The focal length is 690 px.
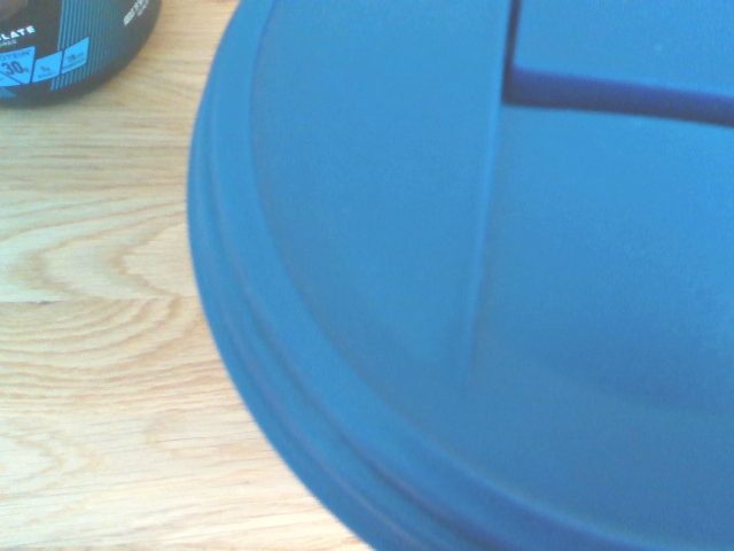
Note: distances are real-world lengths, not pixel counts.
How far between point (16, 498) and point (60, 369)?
5.2 centimetres

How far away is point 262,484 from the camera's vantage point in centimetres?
27.2

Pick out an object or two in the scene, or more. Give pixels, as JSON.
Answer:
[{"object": "blue lid", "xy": [482, 288]}]

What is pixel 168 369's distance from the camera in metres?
0.289

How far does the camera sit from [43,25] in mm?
289

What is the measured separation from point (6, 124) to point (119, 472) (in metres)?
0.176

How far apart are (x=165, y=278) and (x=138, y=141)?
72 millimetres

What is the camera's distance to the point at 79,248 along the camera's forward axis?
1.016 ft

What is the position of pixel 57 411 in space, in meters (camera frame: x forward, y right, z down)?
(0.282, -0.125, 0.057)

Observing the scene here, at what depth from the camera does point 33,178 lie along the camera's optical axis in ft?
1.058

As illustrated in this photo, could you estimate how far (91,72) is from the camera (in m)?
0.323

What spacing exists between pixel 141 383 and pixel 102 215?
8.2cm

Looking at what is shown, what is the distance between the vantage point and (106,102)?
0.339m

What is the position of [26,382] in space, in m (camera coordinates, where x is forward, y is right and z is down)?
(0.287, -0.139, 0.046)

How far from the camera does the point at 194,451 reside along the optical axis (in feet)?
0.907
